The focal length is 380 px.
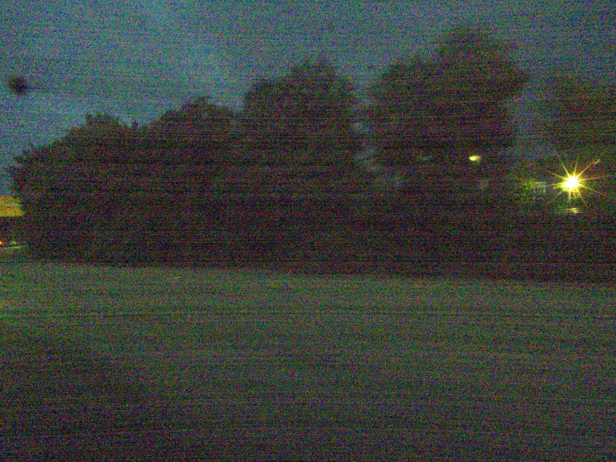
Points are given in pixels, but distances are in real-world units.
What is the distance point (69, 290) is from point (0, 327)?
18.2ft

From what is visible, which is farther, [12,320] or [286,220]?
[286,220]

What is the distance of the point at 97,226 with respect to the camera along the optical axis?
2826 cm

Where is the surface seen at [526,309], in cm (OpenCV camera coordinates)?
(480, 166, 833)

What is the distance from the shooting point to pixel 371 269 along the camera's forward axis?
62.7 ft

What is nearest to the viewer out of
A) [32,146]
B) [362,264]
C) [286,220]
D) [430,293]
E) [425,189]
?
[430,293]

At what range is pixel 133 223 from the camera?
2583cm

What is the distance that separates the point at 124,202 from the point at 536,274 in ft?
90.5

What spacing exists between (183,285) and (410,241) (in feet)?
34.9

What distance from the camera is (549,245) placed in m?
16.3

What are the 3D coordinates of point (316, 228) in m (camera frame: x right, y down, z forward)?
(0.51, -0.11, 22.27)

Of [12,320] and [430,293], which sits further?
[430,293]

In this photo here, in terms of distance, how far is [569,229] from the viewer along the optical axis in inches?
618

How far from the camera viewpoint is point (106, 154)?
3013cm

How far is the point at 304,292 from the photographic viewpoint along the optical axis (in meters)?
10.7

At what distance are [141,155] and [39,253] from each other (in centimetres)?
1623

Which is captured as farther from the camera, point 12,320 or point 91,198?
point 91,198

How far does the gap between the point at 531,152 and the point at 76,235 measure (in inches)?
1355

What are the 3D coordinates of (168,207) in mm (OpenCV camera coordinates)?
(-9589, -1548, 25882)

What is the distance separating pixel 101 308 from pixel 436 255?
14.3 m

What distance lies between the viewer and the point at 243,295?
31.2 feet

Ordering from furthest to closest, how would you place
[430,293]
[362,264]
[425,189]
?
[362,264] → [425,189] → [430,293]

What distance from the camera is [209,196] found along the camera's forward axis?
24877 millimetres
